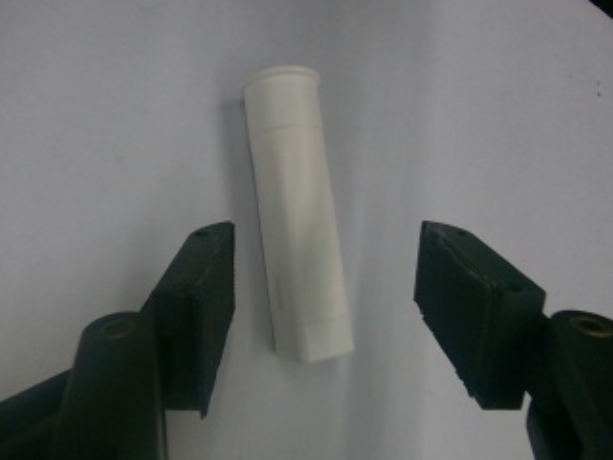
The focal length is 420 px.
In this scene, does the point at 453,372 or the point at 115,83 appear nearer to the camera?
the point at 115,83

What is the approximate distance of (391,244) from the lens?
16.8cm

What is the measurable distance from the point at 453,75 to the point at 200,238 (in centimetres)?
16.5

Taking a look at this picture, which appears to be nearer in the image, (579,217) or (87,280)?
(87,280)

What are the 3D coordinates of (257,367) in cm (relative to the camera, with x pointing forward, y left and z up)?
(13.3, 1.6, -4.4)

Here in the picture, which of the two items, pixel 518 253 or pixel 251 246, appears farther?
pixel 518 253

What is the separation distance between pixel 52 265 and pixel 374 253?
0.109 m

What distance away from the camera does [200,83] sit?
0.140 metres

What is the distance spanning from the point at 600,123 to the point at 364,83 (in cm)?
17.8

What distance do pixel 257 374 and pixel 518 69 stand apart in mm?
210

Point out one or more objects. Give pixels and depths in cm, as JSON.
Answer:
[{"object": "white tube", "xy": [295, 206], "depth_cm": 12.3}]

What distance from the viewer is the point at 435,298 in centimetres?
9.4

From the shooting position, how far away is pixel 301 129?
0.125m

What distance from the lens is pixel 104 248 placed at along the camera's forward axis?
0.117 meters

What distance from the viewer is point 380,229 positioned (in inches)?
6.55

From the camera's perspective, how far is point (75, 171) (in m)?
0.117

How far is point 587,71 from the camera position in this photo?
0.264 m

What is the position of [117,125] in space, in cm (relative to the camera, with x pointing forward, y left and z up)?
(12.4, 5.8, 3.2)
